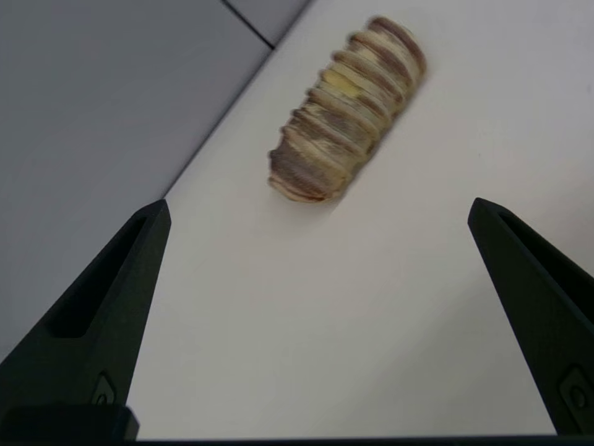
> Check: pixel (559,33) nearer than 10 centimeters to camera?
No
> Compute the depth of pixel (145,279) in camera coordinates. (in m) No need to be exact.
0.10 meters
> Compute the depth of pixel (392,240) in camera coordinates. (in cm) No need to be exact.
31 centimeters
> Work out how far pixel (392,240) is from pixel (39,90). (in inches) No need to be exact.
10 inches
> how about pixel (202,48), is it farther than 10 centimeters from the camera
Yes
